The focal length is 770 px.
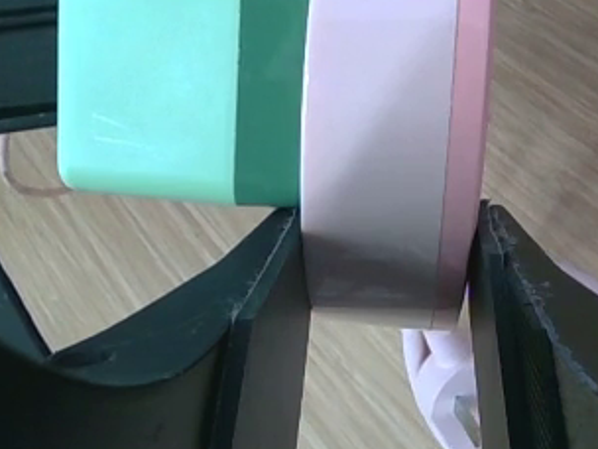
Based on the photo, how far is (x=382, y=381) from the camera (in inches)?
12.38

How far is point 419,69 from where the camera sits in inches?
4.45

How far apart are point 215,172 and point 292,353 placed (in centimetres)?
3.5

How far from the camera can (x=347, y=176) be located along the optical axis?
0.12m

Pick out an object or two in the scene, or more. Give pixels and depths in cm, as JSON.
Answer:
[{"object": "round pink socket hub", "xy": [386, 14], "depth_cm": 11.3}]

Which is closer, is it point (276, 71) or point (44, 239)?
point (276, 71)

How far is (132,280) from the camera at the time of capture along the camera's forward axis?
0.42m

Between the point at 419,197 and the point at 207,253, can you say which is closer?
the point at 419,197

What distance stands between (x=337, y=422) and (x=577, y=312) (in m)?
0.25

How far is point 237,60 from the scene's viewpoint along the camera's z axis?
13.0 cm

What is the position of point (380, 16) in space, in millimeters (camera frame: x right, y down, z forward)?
(12, -31, 113)

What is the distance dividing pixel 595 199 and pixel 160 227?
232mm

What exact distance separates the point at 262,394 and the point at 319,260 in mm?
37

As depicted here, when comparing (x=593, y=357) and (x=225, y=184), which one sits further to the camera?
(x=225, y=184)

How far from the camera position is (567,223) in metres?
0.27

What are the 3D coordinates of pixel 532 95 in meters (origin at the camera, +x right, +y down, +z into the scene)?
(0.086, -0.048, 0.276)

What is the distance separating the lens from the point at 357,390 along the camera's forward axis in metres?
0.32

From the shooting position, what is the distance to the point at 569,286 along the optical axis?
9.4cm
